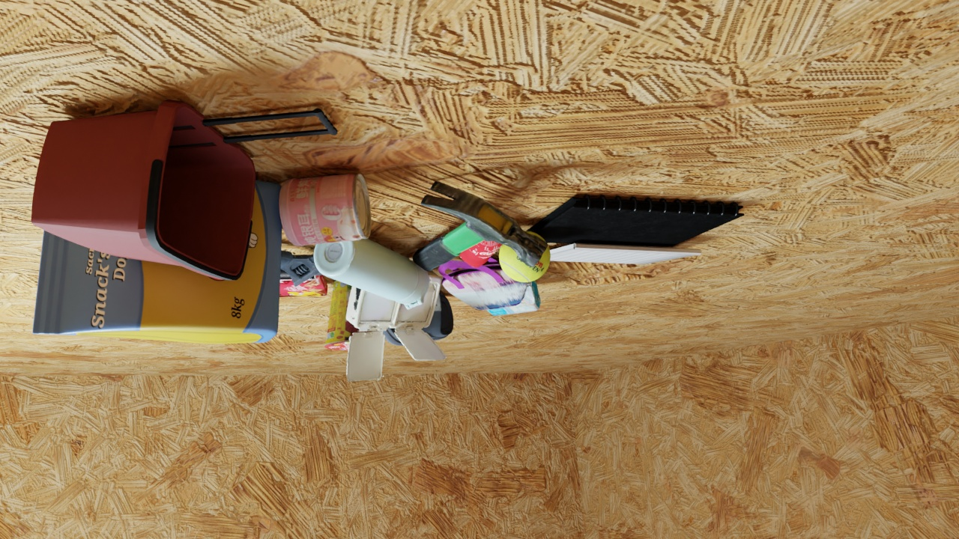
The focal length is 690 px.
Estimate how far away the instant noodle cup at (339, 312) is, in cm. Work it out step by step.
Edge pixels: (347, 285), (339, 350)
Real size across the view ≈ 11.1 cm
Size in pixels = √((347 - 339)² + (350 - 285)²) = 65 px
Distance = focal length · real size / size in pixels = 690 · 11.1 / 65 = 117.8 cm
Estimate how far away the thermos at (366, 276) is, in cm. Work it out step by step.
Edge pixels: (315, 246), (427, 289)
Real size across the view ≈ 16.4 cm
Size in pixels = √((427 - 315)² + (289 - 246)²) = 120 px
Distance = focal length · real size / size in pixels = 690 · 16.4 / 120 = 94.3 cm
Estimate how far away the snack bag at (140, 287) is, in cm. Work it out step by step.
Edge pixels: (39, 264), (281, 264)
Real size across the view ≈ 23.1 cm
Size in pixels = 281 - 39 = 242 px
Distance = focal length · real size / size in pixels = 690 · 23.1 / 242 = 65.9 cm
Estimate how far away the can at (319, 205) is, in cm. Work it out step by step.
Edge pixels: (279, 209), (370, 209)
Real size across the view ≈ 9.0 cm
Size in pixels = 370 - 279 = 91 px
Distance = focal length · real size / size in pixels = 690 · 9.0 / 91 = 68.2 cm
